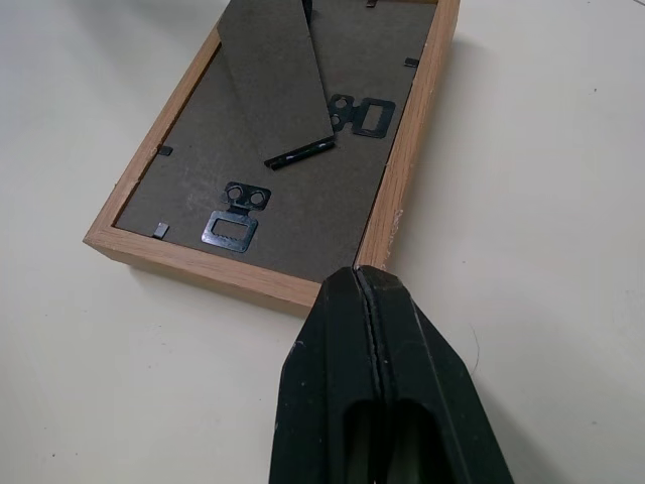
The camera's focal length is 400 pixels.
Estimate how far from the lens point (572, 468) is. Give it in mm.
123 mm

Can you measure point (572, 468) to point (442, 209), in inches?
3.9 in

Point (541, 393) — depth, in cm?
13.3 cm

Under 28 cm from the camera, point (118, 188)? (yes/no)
yes

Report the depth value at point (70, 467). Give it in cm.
14.0 cm

